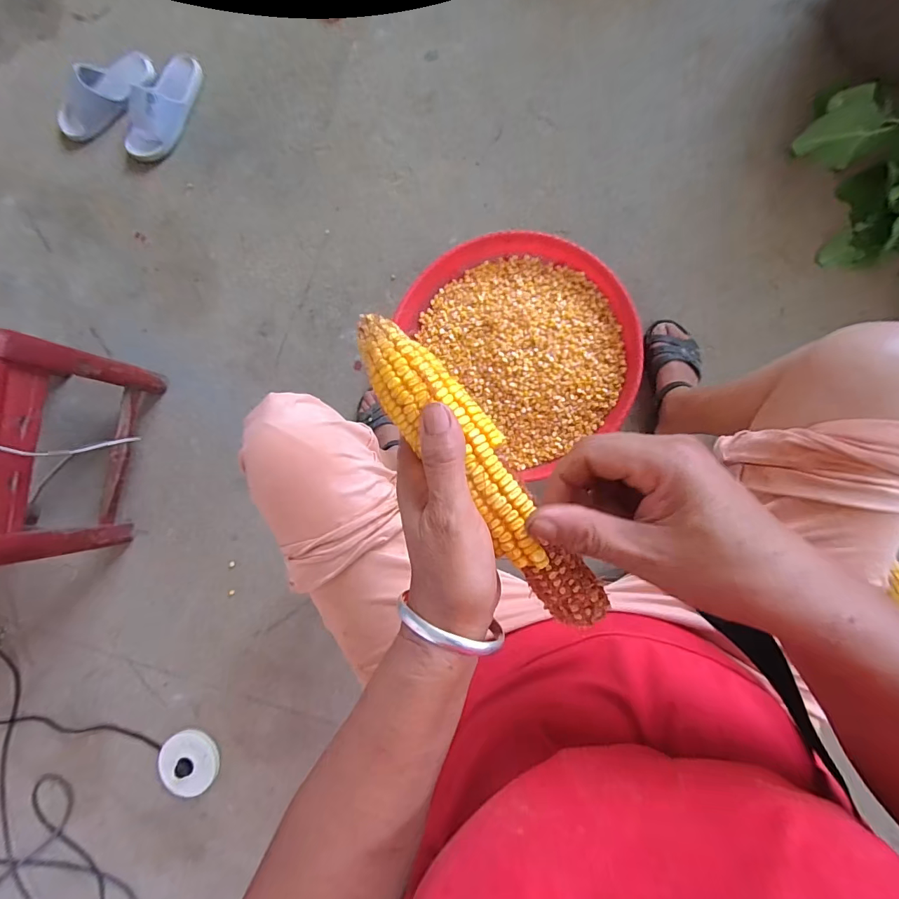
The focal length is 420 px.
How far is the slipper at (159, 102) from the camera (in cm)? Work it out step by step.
Opposite edges: (184, 55), (139, 162)
Actual size across the view ~ 26.2 cm
Size in the image = sqrt((184 - 139)**2 + (162 - 55)**2) = 116 px
Distance = focal length * actual size / size in the image = 420 * 26.2 / 116 = 94.9 cm
